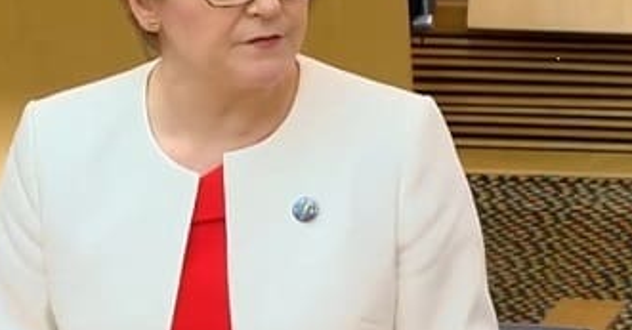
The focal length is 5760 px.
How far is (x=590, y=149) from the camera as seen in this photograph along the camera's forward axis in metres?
11.4

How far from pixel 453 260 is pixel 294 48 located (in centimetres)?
24

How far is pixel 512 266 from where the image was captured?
33.3 feet

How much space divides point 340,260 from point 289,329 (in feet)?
0.26

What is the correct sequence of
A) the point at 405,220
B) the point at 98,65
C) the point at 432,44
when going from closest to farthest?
the point at 405,220
the point at 98,65
the point at 432,44

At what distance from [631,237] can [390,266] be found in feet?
17.1

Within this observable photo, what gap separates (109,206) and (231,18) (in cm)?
29

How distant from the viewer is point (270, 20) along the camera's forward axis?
17.0 feet

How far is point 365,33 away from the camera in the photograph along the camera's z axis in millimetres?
9355

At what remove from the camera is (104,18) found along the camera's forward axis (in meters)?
9.59

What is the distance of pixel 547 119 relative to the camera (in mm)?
11418

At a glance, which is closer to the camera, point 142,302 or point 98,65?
point 142,302

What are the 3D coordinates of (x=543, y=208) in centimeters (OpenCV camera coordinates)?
(43, 8, 1085)

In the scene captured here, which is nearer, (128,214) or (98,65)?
(128,214)

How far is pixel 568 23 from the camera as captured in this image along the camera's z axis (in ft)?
36.7

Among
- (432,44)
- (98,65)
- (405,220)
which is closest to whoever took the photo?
(405,220)

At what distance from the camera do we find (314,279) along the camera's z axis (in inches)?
207

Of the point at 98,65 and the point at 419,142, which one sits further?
the point at 98,65

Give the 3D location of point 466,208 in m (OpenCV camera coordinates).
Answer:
(0.14, 0.04, 5.34)

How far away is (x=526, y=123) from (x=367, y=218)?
20.3 feet

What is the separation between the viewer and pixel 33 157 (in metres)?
5.48

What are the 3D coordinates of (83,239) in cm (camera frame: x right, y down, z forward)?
(-22, 7, 536)

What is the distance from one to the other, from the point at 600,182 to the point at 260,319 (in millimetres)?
5936
